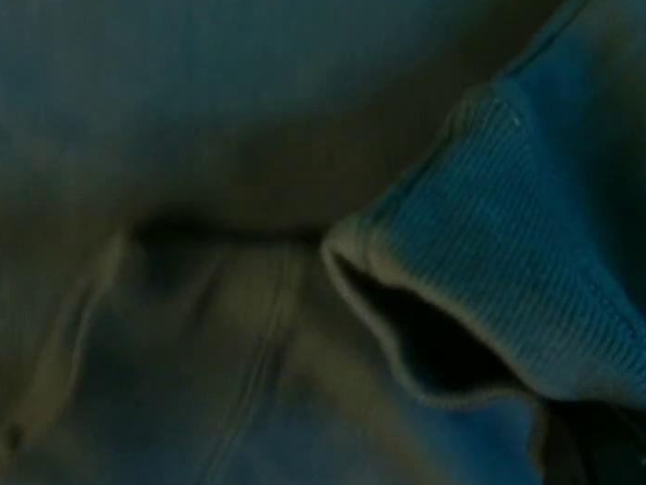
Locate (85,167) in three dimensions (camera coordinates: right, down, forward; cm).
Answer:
(-5.8, -1.8, 20.3)

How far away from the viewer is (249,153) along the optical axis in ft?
0.71

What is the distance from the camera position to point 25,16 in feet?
0.64

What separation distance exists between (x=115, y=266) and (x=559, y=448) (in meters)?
0.13

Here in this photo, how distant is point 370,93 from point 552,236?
0.368ft

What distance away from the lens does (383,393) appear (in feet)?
0.77

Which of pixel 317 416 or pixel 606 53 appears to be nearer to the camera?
pixel 606 53

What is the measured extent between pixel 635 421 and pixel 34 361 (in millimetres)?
152

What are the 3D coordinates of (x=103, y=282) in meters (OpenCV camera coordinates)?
(-0.056, 0.010, 0.210)

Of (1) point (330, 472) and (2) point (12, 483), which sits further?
(1) point (330, 472)

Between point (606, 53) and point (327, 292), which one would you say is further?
point (327, 292)

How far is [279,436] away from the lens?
233 mm

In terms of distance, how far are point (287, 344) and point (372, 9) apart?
0.304 ft

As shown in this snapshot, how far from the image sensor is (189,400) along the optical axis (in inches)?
8.79

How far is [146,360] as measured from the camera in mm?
218

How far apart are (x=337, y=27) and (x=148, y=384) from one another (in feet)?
0.35

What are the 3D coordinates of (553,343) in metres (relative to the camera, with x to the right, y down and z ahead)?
(0.032, 0.014, 0.115)

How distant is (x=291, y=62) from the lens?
0.22m

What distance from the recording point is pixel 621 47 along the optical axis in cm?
20.3

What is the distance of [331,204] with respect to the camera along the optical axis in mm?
227

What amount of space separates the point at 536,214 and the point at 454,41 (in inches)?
4.64
